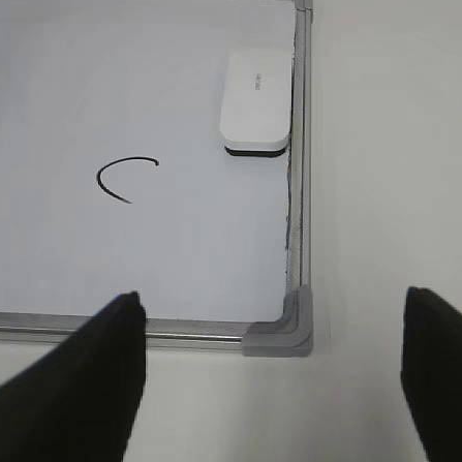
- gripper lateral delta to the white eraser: left: 0.8 cm
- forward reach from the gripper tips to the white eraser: 34.6 cm
